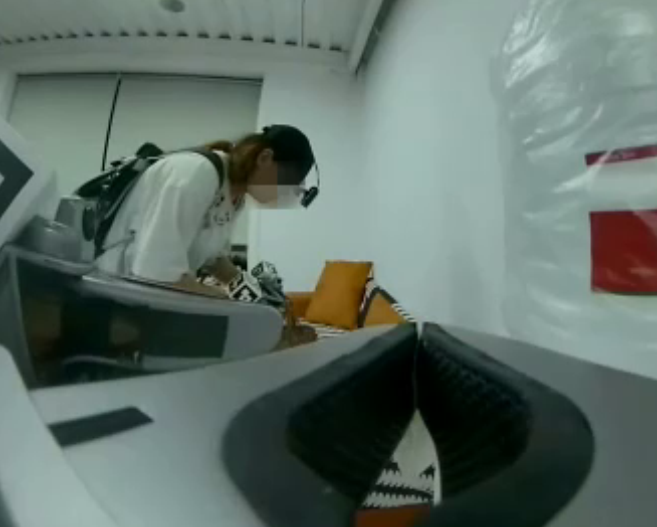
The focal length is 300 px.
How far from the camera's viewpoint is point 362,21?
6.475 feet

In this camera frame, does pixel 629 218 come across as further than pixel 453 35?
No

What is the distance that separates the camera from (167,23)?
8.215ft

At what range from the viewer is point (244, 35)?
2686 mm

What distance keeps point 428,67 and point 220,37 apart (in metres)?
2.777

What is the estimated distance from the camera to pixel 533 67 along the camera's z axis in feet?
0.567

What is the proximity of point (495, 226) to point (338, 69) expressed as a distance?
114.64 inches

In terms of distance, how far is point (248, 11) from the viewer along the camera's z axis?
88.79 inches

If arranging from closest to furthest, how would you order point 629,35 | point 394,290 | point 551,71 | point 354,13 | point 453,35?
point 629,35
point 551,71
point 453,35
point 394,290
point 354,13

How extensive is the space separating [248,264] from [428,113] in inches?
96.41

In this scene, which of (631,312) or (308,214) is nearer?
(631,312)

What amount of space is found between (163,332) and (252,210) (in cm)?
307.0

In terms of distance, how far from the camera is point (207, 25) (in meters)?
2.536

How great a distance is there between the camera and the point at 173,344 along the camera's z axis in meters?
0.138

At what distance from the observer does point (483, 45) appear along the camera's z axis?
0.689 metres

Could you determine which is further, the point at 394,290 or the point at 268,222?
the point at 268,222

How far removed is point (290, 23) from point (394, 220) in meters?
2.257

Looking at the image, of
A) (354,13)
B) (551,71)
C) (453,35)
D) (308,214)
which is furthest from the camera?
(308,214)

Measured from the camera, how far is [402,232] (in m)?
1.586

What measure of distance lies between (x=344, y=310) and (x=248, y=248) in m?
1.445

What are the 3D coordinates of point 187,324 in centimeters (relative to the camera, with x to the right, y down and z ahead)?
(-6.2, 2.8, 14.2)

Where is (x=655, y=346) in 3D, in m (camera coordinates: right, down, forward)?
(0.192, 0.070, 0.124)

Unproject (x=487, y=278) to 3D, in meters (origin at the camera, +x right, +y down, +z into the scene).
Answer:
(0.432, 0.060, 0.785)
